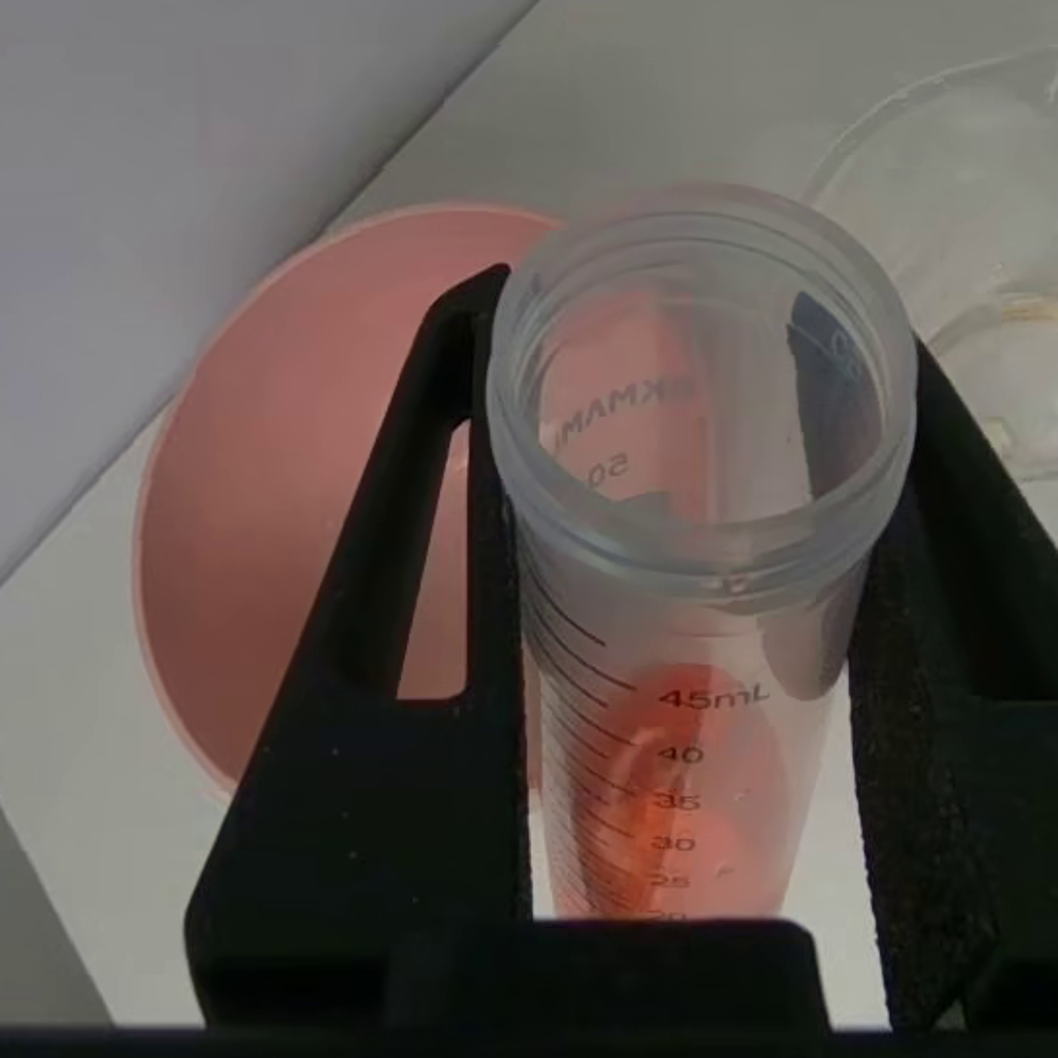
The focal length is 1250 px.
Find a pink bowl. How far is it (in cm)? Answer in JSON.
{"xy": [262, 450], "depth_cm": 33.9}
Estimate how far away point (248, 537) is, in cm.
33.5
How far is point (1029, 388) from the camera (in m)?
0.314
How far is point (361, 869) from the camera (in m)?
0.067
